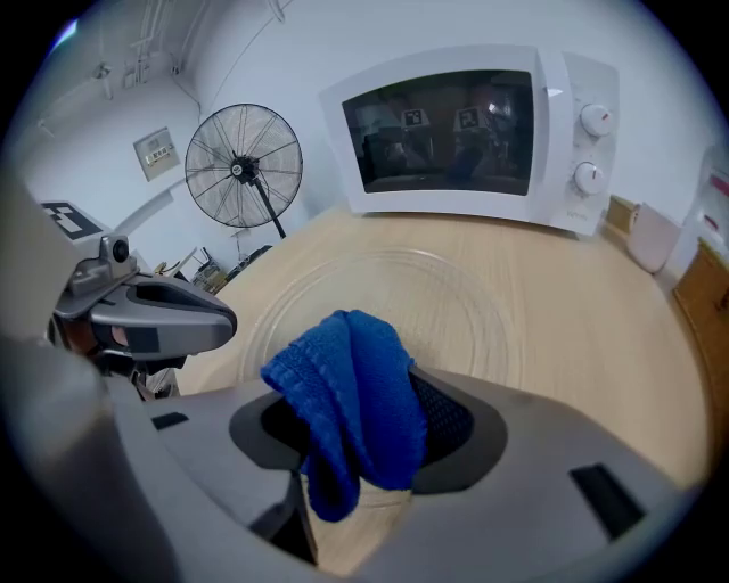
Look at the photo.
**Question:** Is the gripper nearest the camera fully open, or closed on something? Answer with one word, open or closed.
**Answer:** Closed

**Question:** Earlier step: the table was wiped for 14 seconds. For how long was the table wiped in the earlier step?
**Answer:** The table was wiped for 14 seconds.

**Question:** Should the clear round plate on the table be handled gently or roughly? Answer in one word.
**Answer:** Gently

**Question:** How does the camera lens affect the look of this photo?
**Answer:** The wide fisheye lens bends straight lines and leaves the corners dark.

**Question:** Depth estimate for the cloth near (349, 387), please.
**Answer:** I'd estimate 7.9 centimeters.

